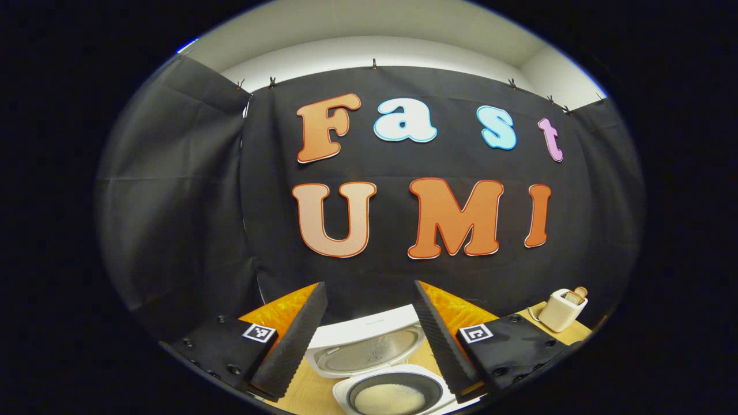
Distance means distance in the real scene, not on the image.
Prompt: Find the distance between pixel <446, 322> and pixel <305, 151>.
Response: around 73.2 centimetres

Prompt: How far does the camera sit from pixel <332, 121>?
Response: around 64.1 centimetres

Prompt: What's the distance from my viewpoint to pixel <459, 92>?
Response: around 56.8 centimetres

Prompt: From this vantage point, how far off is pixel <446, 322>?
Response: around 7.9 centimetres

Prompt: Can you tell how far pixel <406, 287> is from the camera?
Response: around 62.1 centimetres

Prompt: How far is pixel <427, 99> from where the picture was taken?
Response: around 58.9 centimetres

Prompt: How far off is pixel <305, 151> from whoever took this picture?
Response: around 66.2 centimetres

